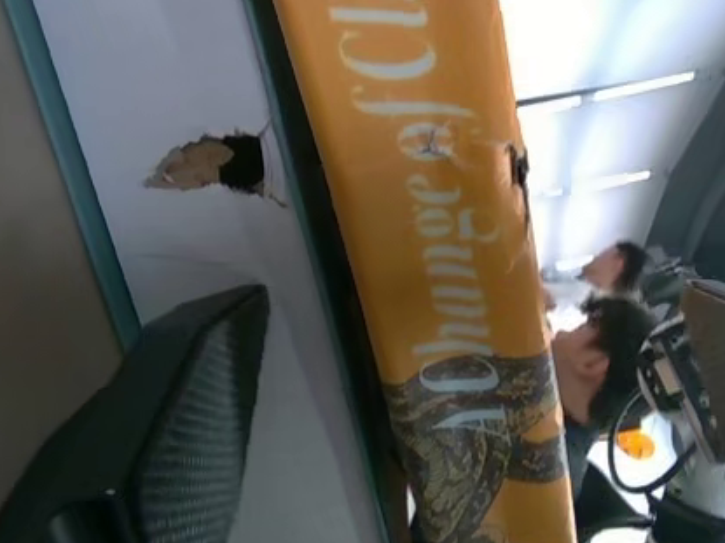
Depth of pixel (137, 461) from the viewer, in inches?
=> Somewhere near 2.5 inches.
please estimate depth for pixel (306, 323)
[inches]
=> About 4.3 inches.
From where this photo was taken, how far away is pixel (521, 194), in inches?
=> It's 3.7 inches away.
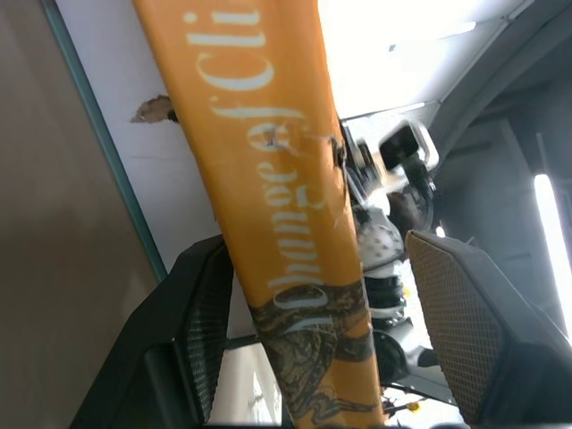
Depth of pixel (251, 50) from the viewer, in inches?
=> Somewhere near 2.4 inches.
please estimate depth for pixel (435, 281)
[inches]
=> About 3.5 inches.
From where this photo was taken, how far away is pixel (302, 190), in inches?
=> It's 2.7 inches away.
